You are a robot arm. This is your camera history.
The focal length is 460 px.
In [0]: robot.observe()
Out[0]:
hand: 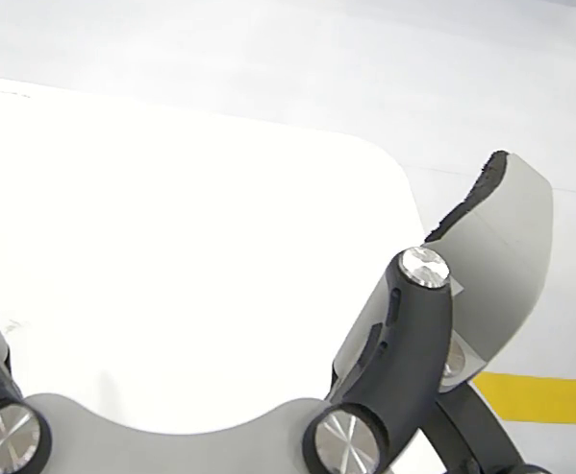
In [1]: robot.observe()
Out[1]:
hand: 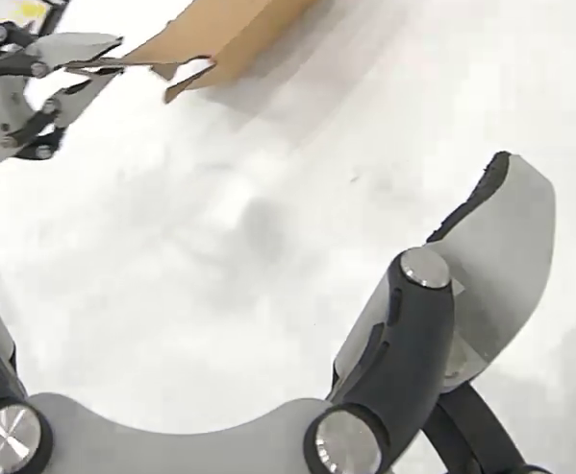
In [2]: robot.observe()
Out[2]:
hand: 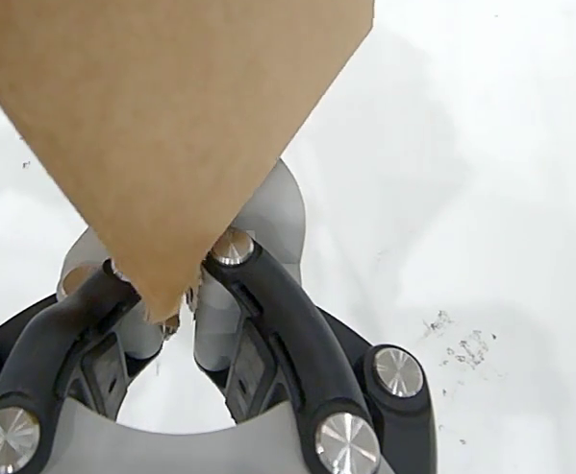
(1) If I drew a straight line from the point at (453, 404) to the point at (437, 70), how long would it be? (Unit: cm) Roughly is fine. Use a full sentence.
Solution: distance from the point at (453, 404) to the point at (437, 70) is roughly 15 cm
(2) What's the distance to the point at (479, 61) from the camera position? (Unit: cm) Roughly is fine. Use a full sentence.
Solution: The scene depth at the point at (479, 61) is 23 cm.
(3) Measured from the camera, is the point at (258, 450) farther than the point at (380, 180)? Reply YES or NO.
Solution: NO
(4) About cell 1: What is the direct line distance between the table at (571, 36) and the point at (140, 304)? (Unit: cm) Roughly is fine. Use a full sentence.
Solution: The estimated distance from the point at (140, 304) to the table at (571, 36) is 32 cm.
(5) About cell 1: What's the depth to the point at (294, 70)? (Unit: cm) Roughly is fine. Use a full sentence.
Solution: As far as I can tell, the point at (294, 70) is 32 cm from the camera.
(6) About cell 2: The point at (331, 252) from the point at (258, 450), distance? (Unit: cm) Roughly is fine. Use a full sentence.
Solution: The distance separating the point at (331, 252) and the point at (258, 450) is roughly 17 cm.
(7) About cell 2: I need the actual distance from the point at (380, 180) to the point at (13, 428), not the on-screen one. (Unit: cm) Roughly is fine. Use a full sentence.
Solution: The actual distance between the point at (380, 180) and the point at (13, 428) is close to 19 cm.
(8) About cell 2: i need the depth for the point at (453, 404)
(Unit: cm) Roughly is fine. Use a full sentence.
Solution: Measured from the camera, the point at (453, 404) is 22 cm away.
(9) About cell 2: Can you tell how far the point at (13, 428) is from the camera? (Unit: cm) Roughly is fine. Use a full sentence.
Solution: The point at (13, 428) appears at a camera distance of 6 cm.
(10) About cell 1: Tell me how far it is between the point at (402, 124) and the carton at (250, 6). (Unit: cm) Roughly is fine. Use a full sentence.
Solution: Going straight from the point at (402, 124) to the carton at (250, 6) covers 12 cm.
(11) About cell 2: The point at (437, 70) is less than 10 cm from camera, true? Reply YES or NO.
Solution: NO
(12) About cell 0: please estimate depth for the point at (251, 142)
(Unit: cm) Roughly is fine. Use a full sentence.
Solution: As far as I can tell, the point at (251, 142) is 41 cm from the camera.
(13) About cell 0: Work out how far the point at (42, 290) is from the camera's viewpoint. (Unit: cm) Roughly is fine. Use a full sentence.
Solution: Relative to the camera, the point at (42, 290) sits at a depth of 29 cm.
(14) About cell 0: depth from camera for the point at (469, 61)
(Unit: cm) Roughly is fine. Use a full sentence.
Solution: The distance from the camera to the point at (469, 61) is 189 cm.
